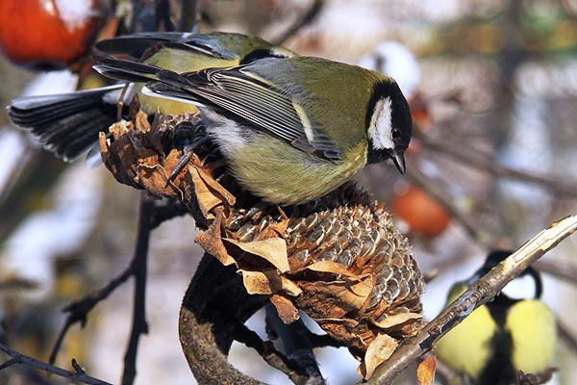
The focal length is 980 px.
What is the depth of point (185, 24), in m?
0.436
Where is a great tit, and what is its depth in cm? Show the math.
Pixel: (288, 120)
Edges: (97, 68), (409, 141)
Apparent span = sqrt((409 - 97)^2 + (141 - 68)^2) = 320 px
Real span: about 13.1 cm
Depth = focal length * real span / apparent span = 980 * 13.1 / 320 = 40.1 cm
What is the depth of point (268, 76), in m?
0.410
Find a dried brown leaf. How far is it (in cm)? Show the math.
Pixel: (335, 296)
Edges: (299, 303), (372, 289)
Apparent span = sqrt((372 - 299)^2 + (303 - 289)^2) = 74 px
Real span: about 2.5 cm
Depth = focal length * real span / apparent span = 980 * 2.5 / 74 = 33.1 cm
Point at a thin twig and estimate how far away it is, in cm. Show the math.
Pixel: (86, 308)
Edges: (48, 361), (131, 264)
Apparent span = sqrt((131 - 48)^2 + (361 - 264)^2) = 128 px
Real span: about 5.4 cm
Depth = focal length * real span / apparent span = 980 * 5.4 / 128 = 41.3 cm
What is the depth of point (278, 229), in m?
0.343
